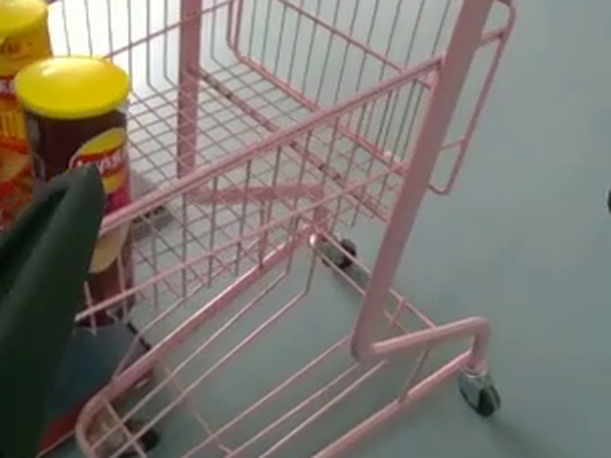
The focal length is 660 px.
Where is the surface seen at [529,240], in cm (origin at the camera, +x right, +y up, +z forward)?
(48.0, -2.5, 142.1)

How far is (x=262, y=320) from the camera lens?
1.228 meters

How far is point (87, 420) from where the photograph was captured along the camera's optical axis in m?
1.019

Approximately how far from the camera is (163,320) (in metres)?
1.165

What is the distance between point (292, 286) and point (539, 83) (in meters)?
0.962

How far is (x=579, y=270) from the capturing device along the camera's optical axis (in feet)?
4.514

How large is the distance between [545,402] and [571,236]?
41.2 centimetres

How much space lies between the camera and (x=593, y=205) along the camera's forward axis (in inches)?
58.71

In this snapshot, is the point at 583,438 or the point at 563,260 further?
the point at 563,260

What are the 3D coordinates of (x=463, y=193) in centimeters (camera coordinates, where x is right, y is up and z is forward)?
(35.5, 7.8, 149.4)

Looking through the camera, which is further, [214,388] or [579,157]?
[579,157]

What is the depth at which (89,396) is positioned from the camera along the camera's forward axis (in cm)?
102.7

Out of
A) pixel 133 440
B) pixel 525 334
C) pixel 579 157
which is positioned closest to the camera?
pixel 133 440

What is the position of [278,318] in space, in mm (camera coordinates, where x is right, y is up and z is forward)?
(-52, -165, 1212)

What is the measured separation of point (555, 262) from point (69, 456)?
1006mm

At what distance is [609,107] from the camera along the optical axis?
1.720 meters

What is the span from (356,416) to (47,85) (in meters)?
0.872

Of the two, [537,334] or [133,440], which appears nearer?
[133,440]

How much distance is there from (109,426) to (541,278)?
88.1cm

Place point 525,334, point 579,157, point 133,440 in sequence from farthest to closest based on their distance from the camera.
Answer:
point 579,157, point 525,334, point 133,440

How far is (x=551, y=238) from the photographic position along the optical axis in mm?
1427

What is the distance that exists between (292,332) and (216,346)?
0.462 ft

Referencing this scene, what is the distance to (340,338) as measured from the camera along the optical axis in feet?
3.995
